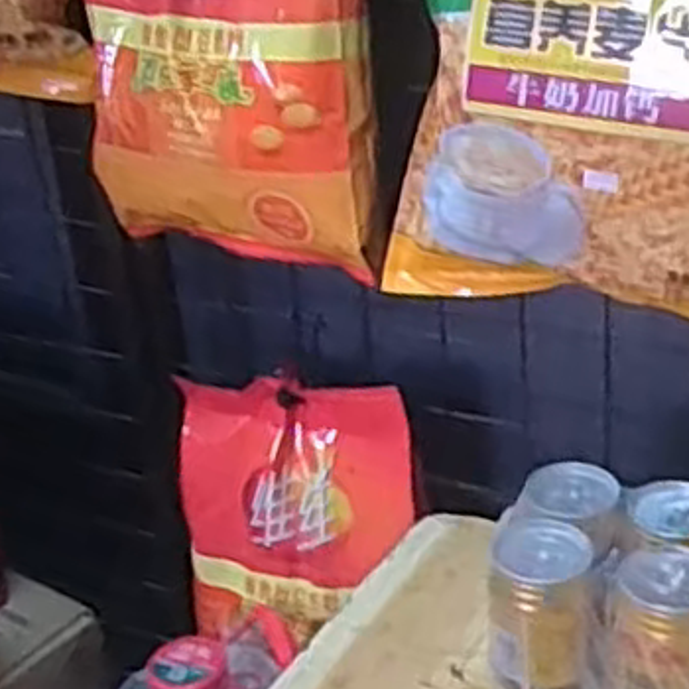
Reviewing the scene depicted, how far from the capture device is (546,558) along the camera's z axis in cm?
71.4

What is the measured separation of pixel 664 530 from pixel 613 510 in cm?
3.4

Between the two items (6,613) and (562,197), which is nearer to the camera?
(562,197)

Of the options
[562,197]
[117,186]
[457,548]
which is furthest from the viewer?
[117,186]

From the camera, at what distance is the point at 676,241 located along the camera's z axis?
73.3 cm

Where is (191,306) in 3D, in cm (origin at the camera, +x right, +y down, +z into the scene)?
(-14.0, -3.6, 113.6)

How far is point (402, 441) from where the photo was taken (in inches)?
38.39

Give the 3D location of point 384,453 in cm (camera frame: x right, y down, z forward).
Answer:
(3.3, 8.7, 98.7)

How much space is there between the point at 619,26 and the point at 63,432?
2.361 ft

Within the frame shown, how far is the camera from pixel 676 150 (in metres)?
0.71

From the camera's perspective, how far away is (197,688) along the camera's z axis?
3.211ft

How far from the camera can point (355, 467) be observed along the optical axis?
100.8cm

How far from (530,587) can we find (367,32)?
383mm

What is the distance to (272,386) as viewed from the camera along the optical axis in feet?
3.31

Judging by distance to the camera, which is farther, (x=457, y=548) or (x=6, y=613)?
(x=6, y=613)

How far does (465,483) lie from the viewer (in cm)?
102.7

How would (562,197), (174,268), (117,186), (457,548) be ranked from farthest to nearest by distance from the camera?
(174,268) > (117,186) > (457,548) > (562,197)

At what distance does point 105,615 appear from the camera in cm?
119.4

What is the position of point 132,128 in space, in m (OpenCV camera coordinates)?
(-0.158, -0.162, 0.912)

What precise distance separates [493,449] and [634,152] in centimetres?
36.5

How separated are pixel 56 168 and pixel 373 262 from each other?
37.8cm

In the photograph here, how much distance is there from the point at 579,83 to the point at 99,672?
0.75m

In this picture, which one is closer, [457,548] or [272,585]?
[457,548]
